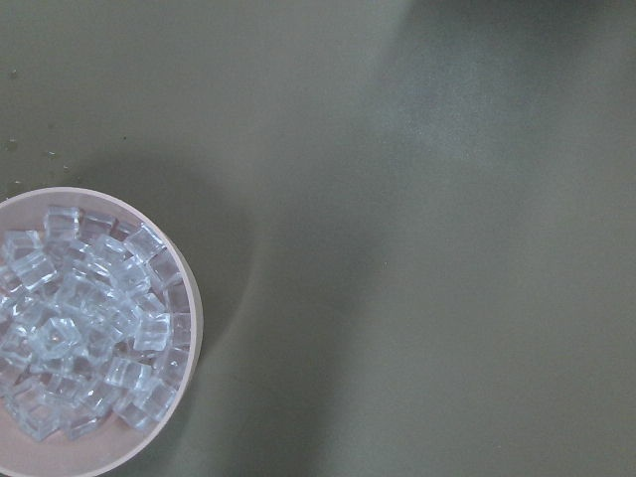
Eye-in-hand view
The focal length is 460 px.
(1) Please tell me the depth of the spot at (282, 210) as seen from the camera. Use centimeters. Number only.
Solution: 40.4
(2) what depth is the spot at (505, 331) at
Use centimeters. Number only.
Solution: 38.0
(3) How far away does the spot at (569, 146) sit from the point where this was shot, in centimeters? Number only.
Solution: 39.0
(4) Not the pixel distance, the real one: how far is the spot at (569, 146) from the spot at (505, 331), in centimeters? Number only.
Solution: 16.6
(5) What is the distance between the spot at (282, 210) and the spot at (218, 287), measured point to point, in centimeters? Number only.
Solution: 8.8
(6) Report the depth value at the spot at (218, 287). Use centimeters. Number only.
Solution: 40.3
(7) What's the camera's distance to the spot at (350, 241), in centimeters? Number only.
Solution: 39.7
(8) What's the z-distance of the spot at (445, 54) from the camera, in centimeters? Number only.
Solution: 40.6
